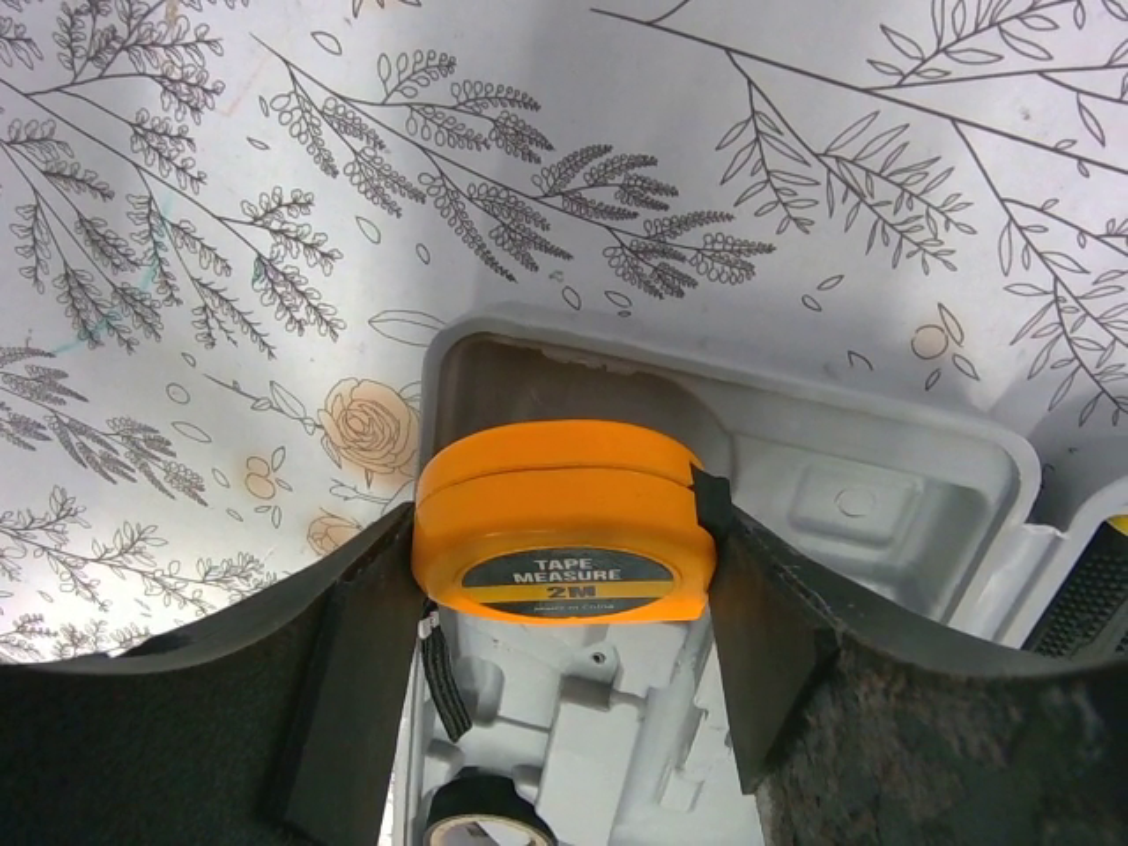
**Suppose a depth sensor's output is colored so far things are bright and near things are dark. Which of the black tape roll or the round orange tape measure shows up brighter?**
The black tape roll.

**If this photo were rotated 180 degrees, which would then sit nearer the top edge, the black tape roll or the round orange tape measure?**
The black tape roll.

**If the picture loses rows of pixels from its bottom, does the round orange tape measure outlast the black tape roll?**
Yes.

